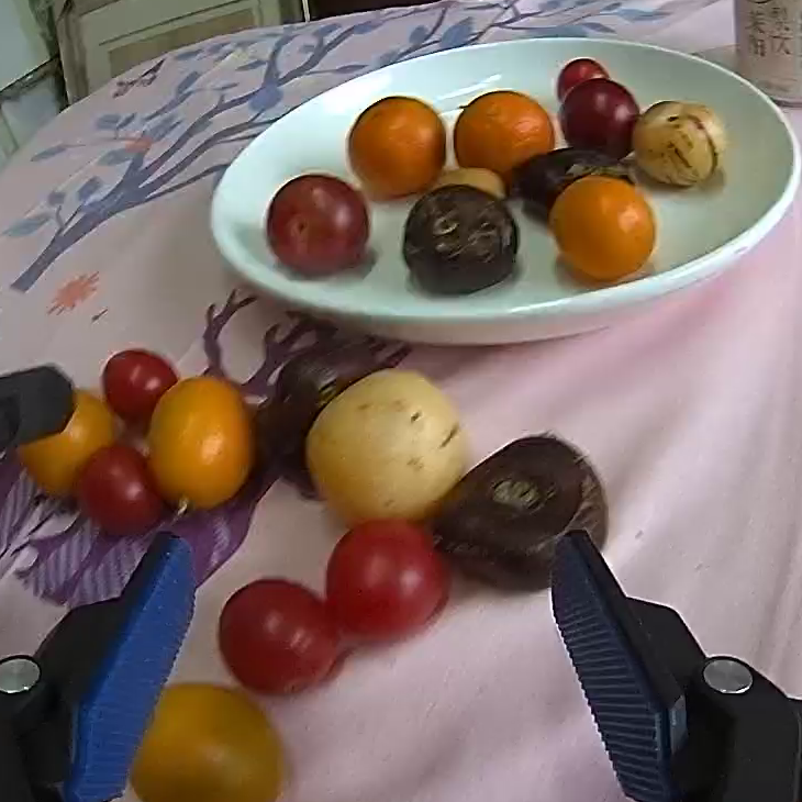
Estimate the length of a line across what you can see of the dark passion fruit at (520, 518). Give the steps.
Actual span: about 4.3 cm
Endpoints: (454, 569), (591, 464)
Apparent span = sqrt((591 - 454)^2 + (569 - 464)^2) = 173 px
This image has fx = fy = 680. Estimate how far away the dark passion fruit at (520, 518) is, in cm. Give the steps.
Distance = focal length * actual span / apparent span = 680 * 4.3 / 173 = 16.9 cm
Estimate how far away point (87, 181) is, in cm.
45.6
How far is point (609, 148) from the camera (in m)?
0.272
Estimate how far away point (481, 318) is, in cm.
18.8
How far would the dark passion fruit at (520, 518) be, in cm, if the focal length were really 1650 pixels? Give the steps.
Distance = focal length * actual span / apparent span = 1650 * 4.3 / 173 = 41.0 cm
